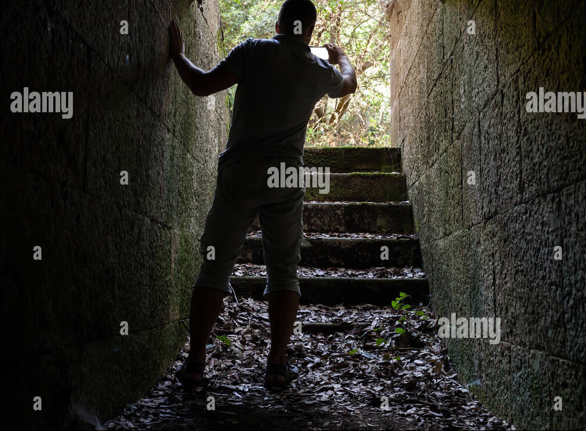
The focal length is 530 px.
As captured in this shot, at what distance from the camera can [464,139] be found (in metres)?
2.77

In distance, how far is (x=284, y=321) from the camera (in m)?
2.67

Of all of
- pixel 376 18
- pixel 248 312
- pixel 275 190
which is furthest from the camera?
pixel 376 18

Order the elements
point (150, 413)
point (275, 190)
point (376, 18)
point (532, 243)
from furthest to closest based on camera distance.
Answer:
1. point (376, 18)
2. point (275, 190)
3. point (150, 413)
4. point (532, 243)

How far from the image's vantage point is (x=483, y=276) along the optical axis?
2.42 meters

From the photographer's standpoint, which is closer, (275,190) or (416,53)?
(275,190)

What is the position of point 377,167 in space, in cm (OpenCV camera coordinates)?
(92, -52, 572)

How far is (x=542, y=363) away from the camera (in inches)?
68.0

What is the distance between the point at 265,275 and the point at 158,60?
6.69 feet

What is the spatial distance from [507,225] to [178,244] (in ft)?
6.15

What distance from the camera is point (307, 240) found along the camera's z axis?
457 centimetres

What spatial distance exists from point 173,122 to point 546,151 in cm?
200

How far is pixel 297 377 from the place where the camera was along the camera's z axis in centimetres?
282

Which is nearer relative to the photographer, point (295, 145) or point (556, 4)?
point (556, 4)

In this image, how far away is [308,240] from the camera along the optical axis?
4.57 meters

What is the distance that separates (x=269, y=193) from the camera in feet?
8.62

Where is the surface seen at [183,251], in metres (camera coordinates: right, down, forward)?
(-0.68, 0.22, 3.27)

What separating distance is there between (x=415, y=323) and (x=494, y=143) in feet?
5.59

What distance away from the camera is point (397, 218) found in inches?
192

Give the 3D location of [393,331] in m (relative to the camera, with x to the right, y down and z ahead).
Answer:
(0.66, 0.77, 3.48)

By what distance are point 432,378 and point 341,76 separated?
1731 millimetres

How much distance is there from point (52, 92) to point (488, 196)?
1.78 meters

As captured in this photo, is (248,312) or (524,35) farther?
(248,312)
